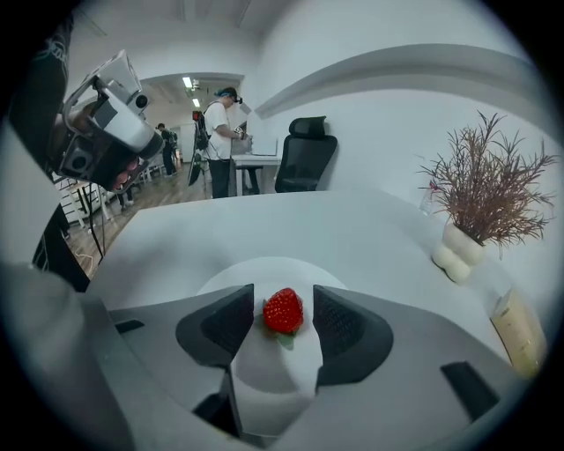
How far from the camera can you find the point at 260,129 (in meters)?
2.022

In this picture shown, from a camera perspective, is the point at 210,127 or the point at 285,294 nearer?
the point at 285,294

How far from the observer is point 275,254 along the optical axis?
17.8 cm

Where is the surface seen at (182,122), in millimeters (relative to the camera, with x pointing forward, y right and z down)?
(3270, -3349, -3404)

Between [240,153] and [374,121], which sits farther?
[240,153]

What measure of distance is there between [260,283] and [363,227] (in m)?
0.245

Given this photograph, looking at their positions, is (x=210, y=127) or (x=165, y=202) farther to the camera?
(x=165, y=202)

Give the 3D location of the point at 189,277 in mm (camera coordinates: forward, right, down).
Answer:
(129, -105, 63)

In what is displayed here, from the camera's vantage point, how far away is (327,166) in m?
0.980

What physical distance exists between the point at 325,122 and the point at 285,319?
3.995 feet

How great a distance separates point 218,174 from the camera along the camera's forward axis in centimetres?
145.8

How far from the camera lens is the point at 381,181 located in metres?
0.633

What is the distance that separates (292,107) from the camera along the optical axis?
3.881ft

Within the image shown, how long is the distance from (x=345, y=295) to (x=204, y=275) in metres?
0.144

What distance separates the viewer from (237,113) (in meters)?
2.476

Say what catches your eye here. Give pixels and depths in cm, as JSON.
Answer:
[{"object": "red strawberry", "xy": [283, 311], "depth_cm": 8.7}, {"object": "small white plate", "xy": [263, 269], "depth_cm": 14.1}]

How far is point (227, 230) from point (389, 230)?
1.146 feet

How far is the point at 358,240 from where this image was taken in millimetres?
220
